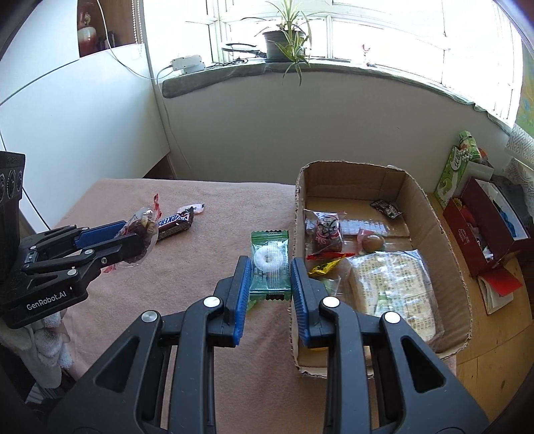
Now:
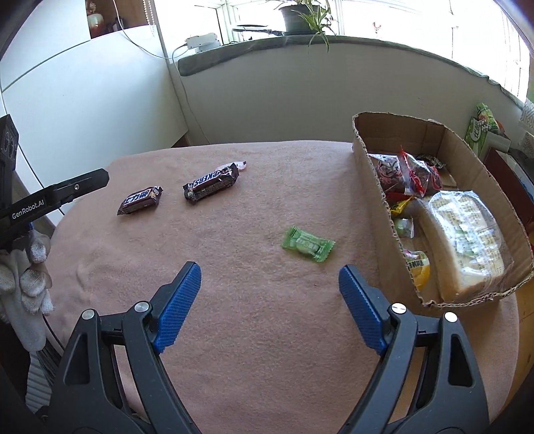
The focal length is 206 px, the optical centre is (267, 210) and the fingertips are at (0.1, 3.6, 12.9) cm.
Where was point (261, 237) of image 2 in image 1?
[204, 282]
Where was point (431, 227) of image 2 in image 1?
[355, 289]
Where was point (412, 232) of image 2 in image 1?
[336, 292]
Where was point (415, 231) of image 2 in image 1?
[344, 289]
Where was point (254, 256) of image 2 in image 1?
[196, 297]
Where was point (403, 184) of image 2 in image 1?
[338, 243]
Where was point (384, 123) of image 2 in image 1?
[338, 171]
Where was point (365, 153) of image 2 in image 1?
[304, 211]
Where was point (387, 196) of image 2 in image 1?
[320, 256]
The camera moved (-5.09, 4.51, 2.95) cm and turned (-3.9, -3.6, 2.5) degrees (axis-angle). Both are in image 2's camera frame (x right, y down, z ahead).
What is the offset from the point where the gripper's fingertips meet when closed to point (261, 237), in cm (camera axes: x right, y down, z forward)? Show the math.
In image 1: (204, 282)
Lens distortion: too large to triangulate
Depth by eye ~ 20.7 cm
Right of the camera = (x - centre x) * depth / focal length = (261 - 267) * 20.7 / 206 = -0.6 cm
Down from the camera = (y - centre y) * depth / focal length = (237 - 210) * 20.7 / 206 = 2.7 cm
Offset = (right, down, depth) - fingertips = (-0.6, 2.7, 20.7) - (0.1, 3.6, 12.9) = (-0.7, -0.9, 7.8) cm
Would the fingertips close on that exact spot? no
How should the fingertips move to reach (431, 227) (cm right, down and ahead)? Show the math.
In image 1: (355, 289)
Lens distortion: too large to triangulate
Depth by eye ~ 14.5 cm
Right of the camera ~ 15.0 cm
Down from the camera ~ 1.5 cm
Offset = (right, down, depth) - fingertips = (15.0, 1.5, 14.5) - (0.1, 3.6, 12.9) = (14.9, -2.1, 1.6) cm
Would the fingertips close on that exact spot? no
